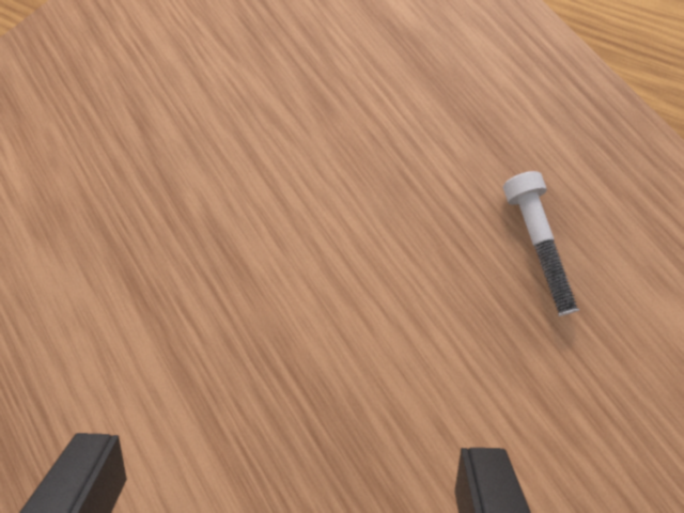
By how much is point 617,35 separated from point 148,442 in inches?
7.71

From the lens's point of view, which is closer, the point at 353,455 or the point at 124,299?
the point at 353,455

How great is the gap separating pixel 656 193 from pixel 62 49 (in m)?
0.22

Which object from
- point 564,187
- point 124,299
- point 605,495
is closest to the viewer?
point 605,495

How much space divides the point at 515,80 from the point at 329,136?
62 mm

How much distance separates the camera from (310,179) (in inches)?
7.52

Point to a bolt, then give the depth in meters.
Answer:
(541, 235), 0.163 meters

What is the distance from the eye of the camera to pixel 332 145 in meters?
0.19

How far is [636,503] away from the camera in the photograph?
151 mm

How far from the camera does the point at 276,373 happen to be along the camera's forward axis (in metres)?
0.18

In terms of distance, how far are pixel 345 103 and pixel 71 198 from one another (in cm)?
10.5

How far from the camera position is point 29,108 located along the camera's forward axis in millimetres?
223

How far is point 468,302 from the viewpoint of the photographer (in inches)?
6.74

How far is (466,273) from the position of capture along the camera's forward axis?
0.569 ft

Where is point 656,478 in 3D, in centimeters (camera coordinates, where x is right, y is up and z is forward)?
(8.3, -5.8, 15.1)

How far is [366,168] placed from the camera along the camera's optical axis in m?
0.19

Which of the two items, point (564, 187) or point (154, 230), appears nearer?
point (564, 187)

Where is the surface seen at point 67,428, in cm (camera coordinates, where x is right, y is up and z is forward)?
(-9.0, -5.6, 18.9)
